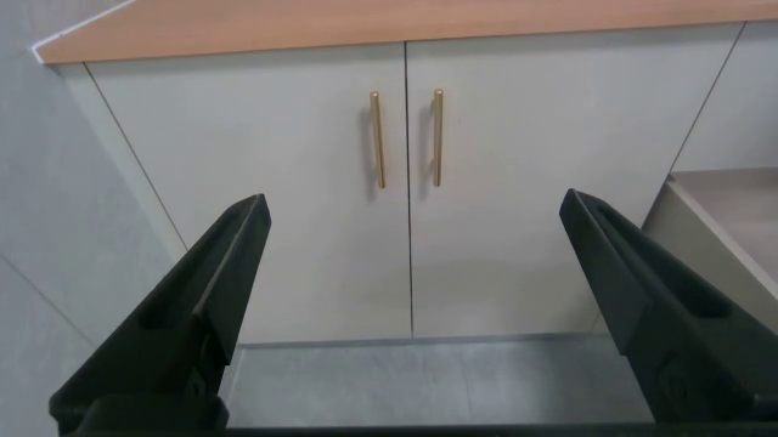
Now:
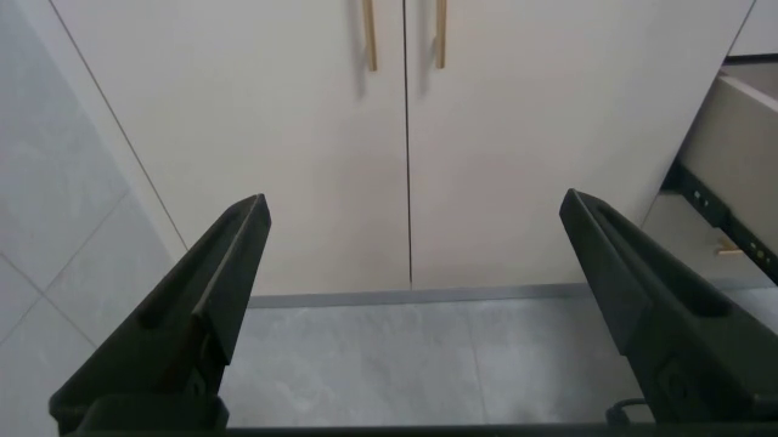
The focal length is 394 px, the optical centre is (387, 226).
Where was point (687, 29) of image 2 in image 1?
[639, 151]
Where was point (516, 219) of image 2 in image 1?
[502, 284]
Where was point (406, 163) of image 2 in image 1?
[408, 245]
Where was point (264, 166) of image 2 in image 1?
[287, 249]
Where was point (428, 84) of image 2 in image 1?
[427, 191]
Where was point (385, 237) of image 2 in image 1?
[390, 298]
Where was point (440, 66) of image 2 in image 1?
[437, 184]
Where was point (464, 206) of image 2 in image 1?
[458, 276]
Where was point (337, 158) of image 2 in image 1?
[349, 242]
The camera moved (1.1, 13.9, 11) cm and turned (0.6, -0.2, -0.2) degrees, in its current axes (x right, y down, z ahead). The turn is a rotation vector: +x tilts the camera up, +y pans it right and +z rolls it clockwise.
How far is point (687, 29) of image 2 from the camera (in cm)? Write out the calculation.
Match in image 1: (639, 151)
Lens distortion: too large to triangulate
Depth ~ 47.5 cm
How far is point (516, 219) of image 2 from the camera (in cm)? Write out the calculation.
Match in image 1: (502, 284)
Lens distortion: small
Corrected for the turn = (502, 284) rotated by (-0.6, 0.2, 0.2) degrees = (503, 289)
Shift in y = 289 - 219 = 70 px
Pixels from centre = 289 - 226 = 63 px
Depth = (focal length * move down - pixels from centre * move ahead) / shift = (394 * 13.9 - 63 * 11) / 70 = (5476.6 - 693) / 70 = 4783.6 / 70 = 68.3 cm
